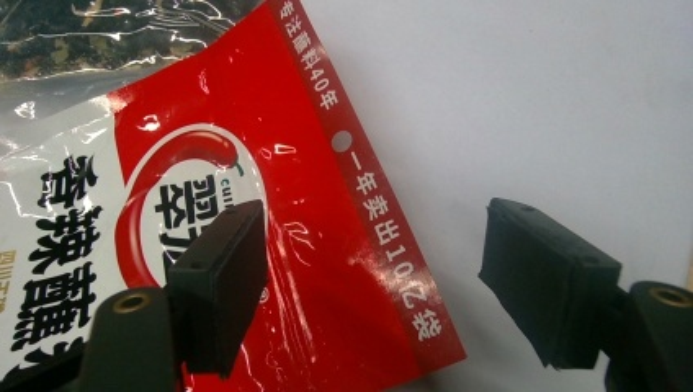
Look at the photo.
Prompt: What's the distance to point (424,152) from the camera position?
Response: about 14.9 cm

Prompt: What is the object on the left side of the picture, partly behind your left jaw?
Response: It is a red and white plastic packet with Chinese writing on it.

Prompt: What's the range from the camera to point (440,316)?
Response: about 10.5 cm

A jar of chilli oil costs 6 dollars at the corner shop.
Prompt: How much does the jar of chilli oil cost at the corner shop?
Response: The jar of chilli oil costs 6 dollars.

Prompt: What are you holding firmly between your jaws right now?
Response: Nothing, the jaws are open

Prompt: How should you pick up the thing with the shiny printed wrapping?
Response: Grip it gently by its flat sealed edge so that it doesn't tear or burst.

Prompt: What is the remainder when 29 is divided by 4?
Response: The remainder is 1

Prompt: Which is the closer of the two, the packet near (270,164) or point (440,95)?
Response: the packet near (270,164)

